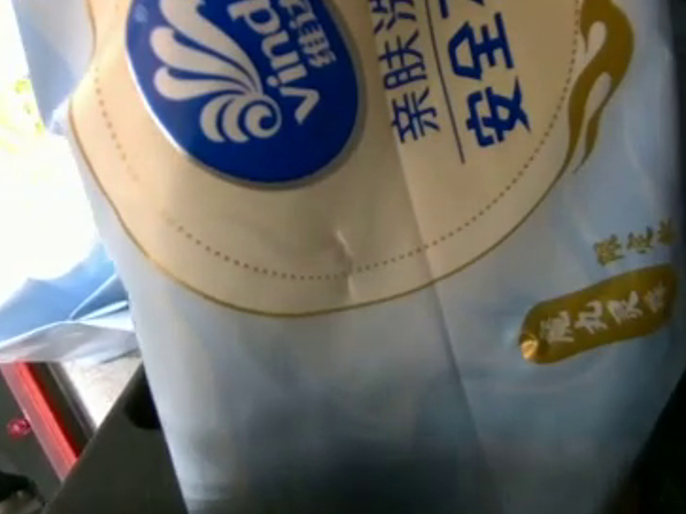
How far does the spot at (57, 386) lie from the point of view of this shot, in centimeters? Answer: 22.8 cm
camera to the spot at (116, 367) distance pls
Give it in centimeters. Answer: 22.8 cm
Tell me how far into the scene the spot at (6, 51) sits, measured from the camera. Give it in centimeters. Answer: 14.2 cm
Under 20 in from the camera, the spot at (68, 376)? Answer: yep
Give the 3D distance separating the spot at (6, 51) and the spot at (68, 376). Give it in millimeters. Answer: 128 mm
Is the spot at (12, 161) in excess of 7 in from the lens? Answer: nope
